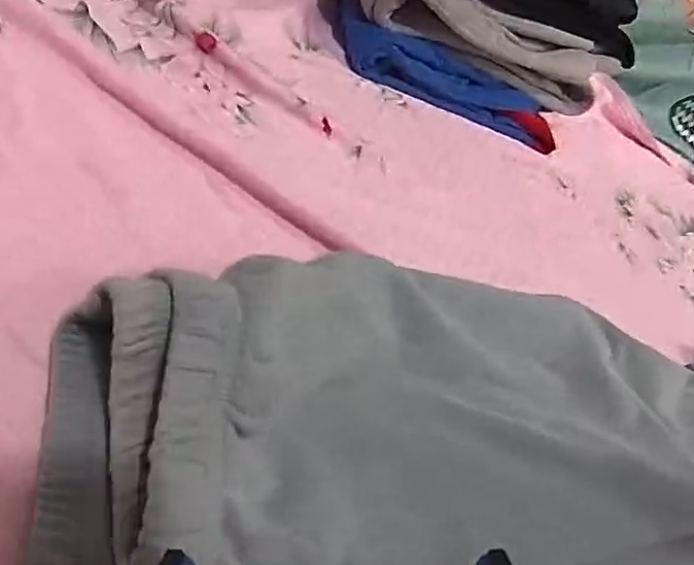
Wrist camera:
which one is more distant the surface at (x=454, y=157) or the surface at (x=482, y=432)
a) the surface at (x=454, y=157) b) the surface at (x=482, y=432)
a

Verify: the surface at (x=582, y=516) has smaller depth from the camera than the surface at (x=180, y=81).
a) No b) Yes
b

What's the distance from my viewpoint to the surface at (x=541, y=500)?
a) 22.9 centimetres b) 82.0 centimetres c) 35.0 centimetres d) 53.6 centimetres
a

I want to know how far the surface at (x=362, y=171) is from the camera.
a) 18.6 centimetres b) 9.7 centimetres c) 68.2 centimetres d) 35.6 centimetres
d

